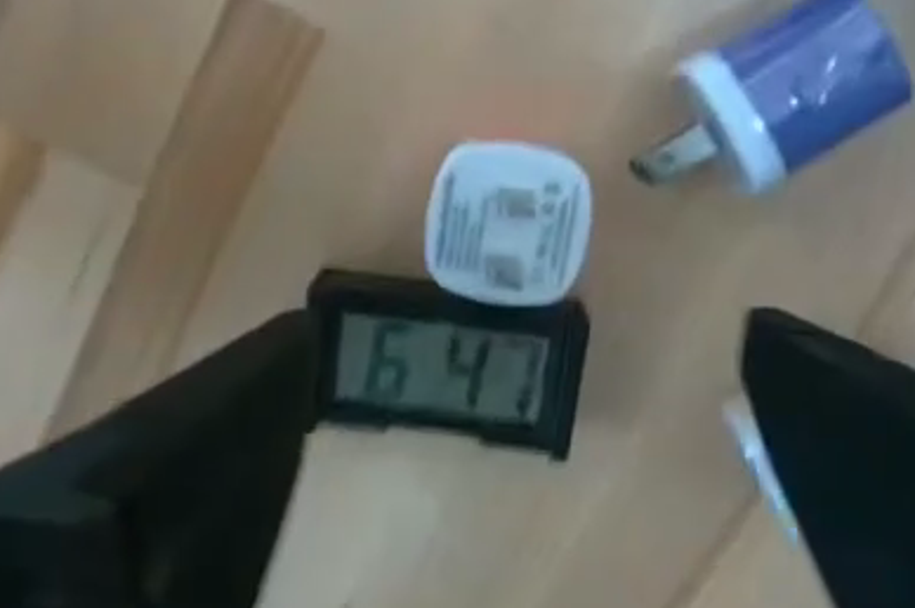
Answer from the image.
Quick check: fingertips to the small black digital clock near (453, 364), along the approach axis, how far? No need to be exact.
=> 5 centimetres.
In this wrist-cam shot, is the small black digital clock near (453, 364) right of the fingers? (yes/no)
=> No.
